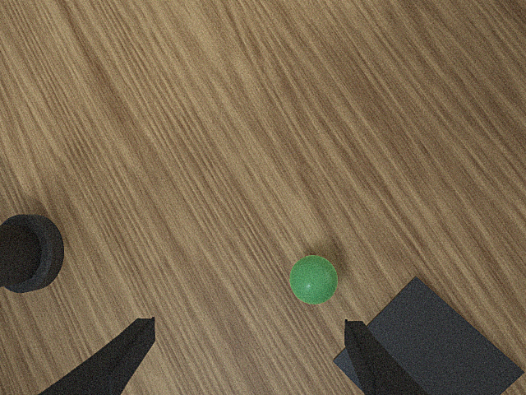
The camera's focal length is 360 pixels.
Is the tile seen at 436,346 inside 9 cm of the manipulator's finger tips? No
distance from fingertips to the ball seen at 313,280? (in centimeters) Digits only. 15.1
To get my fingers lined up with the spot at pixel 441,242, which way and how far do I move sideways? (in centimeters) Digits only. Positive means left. -15.9
